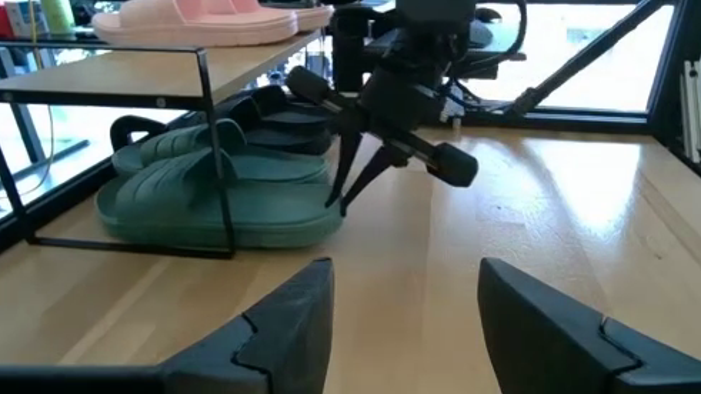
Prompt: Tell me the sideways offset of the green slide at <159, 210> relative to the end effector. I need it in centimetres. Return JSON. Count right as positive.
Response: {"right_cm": -19.5}

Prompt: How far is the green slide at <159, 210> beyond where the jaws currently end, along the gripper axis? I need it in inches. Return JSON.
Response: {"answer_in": 11.3}

